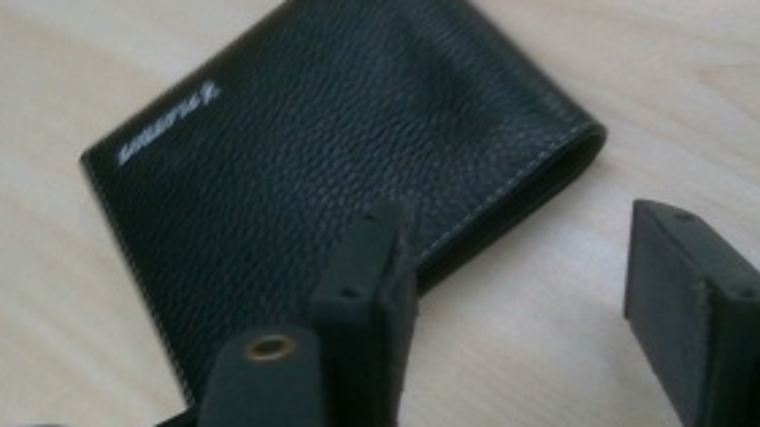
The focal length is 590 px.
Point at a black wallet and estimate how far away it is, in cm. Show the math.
Pixel: (371, 104)
Endpoints: (149, 307), (497, 33)
Size in pixels = sqrt((497 - 149)**2 + (307 - 33)**2) = 443 px
True size ~ 11.8 cm
Depth = focal length * true size / size in pixels = 590 * 11.8 / 443 = 15.7 cm
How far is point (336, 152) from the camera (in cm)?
15.8
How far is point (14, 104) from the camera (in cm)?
19.7
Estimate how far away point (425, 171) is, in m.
0.150
